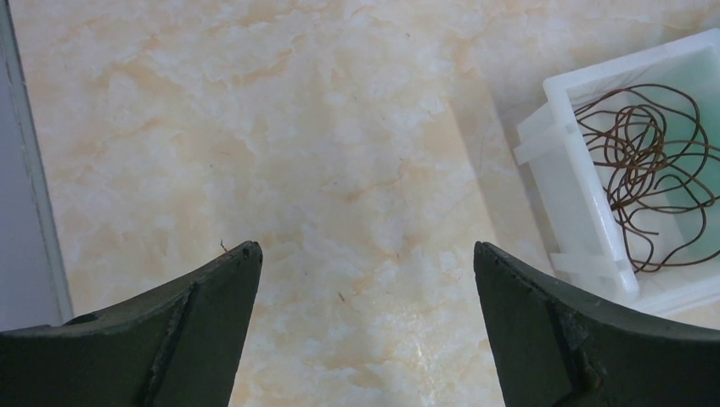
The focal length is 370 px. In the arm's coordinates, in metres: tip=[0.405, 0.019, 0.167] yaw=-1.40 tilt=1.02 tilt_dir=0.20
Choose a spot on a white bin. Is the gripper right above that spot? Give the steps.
White bin: pixel (678, 64)
Going straight down, the gripper lands at: (374, 255)
Offset right in the picture ≈ 0.203 m
Offset up in the picture ≈ 0.125 m
Picture right, in the arm's axes = (cos(yaw), sin(yaw)) = (cos(-1.40), sin(-1.40)) = (0.170, -0.985)
Picture up, in the arm's axes = (-sin(yaw), cos(yaw)) = (0.985, 0.170)
Move = offset right · picture right + offset up · picture up = 0.203 · (0.170, -0.985) + 0.125 · (0.985, 0.170) = (0.158, -0.179) m
New position = tip + move = (0.405, 0.019) + (0.158, -0.179) = (0.563, -0.160) m
Length of the move = √(0.158² + (-0.179)²) = 0.239 m
Lined up (within 0.02 m)? 0.239 ≥ 0.02, so no
